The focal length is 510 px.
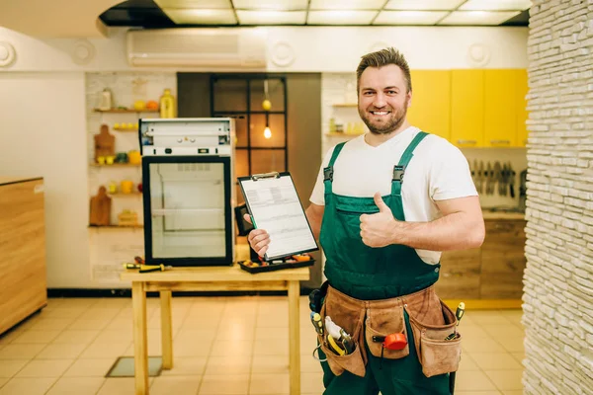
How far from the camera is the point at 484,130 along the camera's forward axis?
5293 mm

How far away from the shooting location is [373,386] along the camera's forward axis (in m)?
2.06

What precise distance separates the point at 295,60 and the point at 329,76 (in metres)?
0.42

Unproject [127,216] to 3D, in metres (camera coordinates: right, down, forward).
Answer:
(-1.84, 0.21, 5.57)

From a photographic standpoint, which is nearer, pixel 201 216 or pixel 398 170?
pixel 398 170

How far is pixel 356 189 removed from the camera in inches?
79.0

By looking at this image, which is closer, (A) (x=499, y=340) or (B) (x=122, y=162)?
(A) (x=499, y=340)

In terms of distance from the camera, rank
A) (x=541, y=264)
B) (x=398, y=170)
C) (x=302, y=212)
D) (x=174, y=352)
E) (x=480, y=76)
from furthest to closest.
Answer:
(x=480, y=76) > (x=174, y=352) > (x=541, y=264) > (x=302, y=212) > (x=398, y=170)

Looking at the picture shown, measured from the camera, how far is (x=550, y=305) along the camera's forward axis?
9.02 feet

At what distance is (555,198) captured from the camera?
2689mm

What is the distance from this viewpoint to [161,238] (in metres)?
3.31

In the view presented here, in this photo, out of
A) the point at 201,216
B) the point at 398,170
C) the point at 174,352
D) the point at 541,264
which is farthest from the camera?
the point at 174,352

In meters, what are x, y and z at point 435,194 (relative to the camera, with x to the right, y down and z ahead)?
(0.51, -0.01, 1.87)

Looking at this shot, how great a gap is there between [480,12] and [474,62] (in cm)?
64

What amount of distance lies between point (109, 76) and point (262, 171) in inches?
76.7

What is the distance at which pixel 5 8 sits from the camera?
4.10 meters

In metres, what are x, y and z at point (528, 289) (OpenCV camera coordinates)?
(1.36, 0.54, 3.00)

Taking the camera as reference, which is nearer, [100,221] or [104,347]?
[104,347]

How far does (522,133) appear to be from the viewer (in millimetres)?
5297

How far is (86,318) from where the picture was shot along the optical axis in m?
4.99

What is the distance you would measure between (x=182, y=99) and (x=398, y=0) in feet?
8.15

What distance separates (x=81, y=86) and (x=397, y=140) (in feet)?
15.1

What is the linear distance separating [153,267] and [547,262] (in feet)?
7.33
